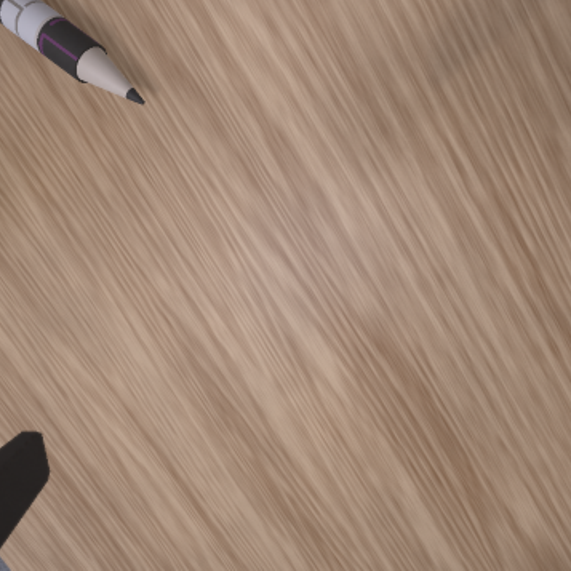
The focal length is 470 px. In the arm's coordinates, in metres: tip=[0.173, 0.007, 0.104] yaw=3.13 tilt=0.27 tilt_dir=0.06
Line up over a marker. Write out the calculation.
Marker: pixel (42, 27)
Going straight down, the gripper lands at: (388, 260)
Offset right in the picture ≈ -0.144 m
Offset up in the picture ≈ 0.092 m
Picture right, in the arm's axes = (cos(yaw), sin(yaw)) = (cos(3.13), sin(3.13)) = (-1.000, 0.012)
Picture up, in the arm's axes = (-sin(yaw), cos(yaw)) = (-0.012, -1.000)
Move = offset right × picture right + offset up × picture up = -0.144 × (-1.000, 0.012) + 0.092 × (-0.012, -1.000) = (0.143, -0.094) m
Goal = tip + move = (0.173, 0.007) + (0.143, -0.094) = (0.316, -0.087) m
Distance to move = √(0.143² + (-0.094)²) = 0.171 m
Lined up to begin with (within 0.02 m)? 0.171 ≥ 0.02, so no
